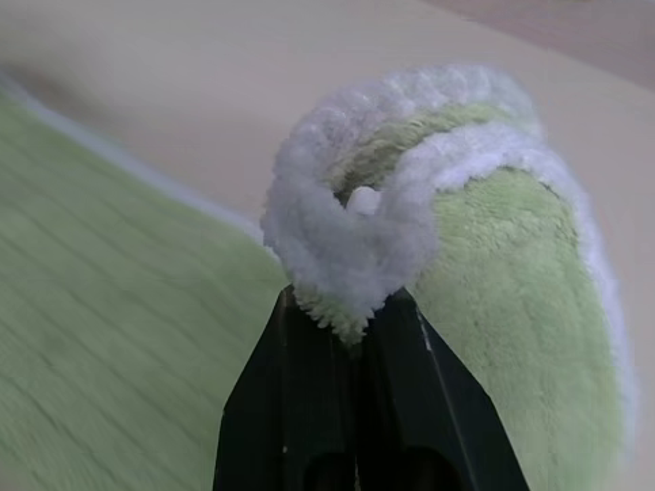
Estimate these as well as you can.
Question: Compute the depth of pixel column 600, row 315 in camera coordinates.
[A] 0.195 m
[B] 0.073 m
[C] 0.119 m
[D] 0.320 m
Answer: C

Question: Tell me the distance between the camera and pixel column 171, row 351.
[A] 0.174 m
[B] 0.080 m
[C] 0.380 m
[D] 0.831 m
Answer: A

Question: Find the depth of pixel column 122, row 297.
[A] 0.463 m
[B] 0.186 m
[C] 0.294 m
Answer: B

Question: What's the camera-distance offset of pixel column 58, row 152 beyond pixel column 486, row 400?
[A] 0.376 m
[B] 0.178 m
Answer: B

Question: What's the z-distance of pixel column 3, row 129 from the camera?
[A] 0.118 m
[B] 0.253 m
Answer: B

Question: Quick one: depth of pixel column 290, row 327?
[A] 0.144 m
[B] 0.301 m
[C] 0.069 m
Answer: C

Question: What's the spatial distance between pixel column 290, row 327 and pixel column 600, row 315?
[A] 0.056 m
[B] 0.081 m
Answer: B

